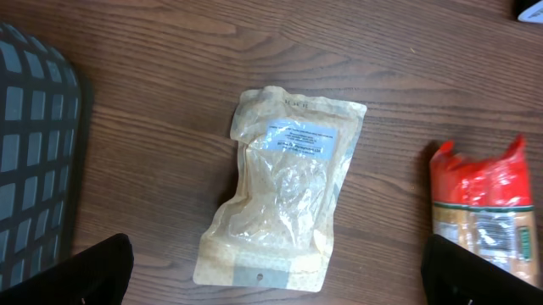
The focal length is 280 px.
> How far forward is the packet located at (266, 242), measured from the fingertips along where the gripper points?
15.1 cm.
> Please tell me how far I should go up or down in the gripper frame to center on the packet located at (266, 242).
Down 14.2 cm.
